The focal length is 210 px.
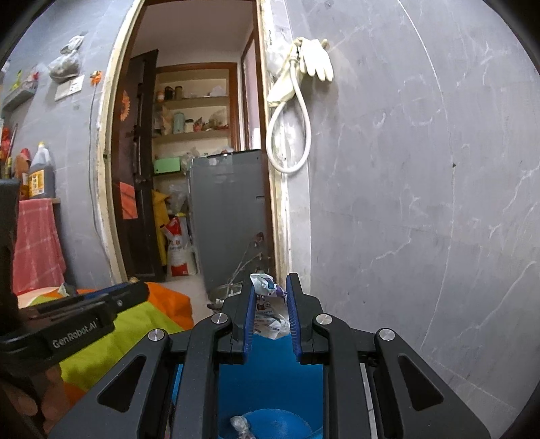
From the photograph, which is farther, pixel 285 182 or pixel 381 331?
pixel 285 182

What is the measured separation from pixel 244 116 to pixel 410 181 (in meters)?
1.738

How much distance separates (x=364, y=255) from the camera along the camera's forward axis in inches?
22.01

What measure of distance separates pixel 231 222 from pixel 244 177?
0.858 feet

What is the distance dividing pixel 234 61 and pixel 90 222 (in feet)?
6.780

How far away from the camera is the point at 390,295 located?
46.4 cm

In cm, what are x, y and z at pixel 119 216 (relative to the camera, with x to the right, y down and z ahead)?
(-62.2, -3.9, 71.1)

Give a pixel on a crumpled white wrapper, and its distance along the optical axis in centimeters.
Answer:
[268, 306], 11.9 centimeters

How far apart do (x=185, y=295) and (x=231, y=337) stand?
36.9 centimetres

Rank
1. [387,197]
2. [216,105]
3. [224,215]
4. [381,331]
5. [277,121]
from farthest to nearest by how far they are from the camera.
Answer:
[216,105] → [224,215] → [277,121] → [387,197] → [381,331]

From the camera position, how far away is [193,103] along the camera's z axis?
1.727 metres

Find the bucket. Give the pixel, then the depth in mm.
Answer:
[270,375], 354 mm

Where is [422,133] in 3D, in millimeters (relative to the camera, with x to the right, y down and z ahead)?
(326, -194, 315)

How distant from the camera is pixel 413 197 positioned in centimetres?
37.7

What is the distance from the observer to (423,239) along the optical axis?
0.359 m

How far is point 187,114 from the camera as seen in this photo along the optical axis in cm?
176.7

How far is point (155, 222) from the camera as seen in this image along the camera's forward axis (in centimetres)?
141.5

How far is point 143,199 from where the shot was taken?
4.358 ft

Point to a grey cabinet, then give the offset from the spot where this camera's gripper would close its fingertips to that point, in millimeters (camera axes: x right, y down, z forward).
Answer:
[233, 216], offset (-192, -86, 1009)

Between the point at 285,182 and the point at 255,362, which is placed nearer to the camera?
the point at 255,362
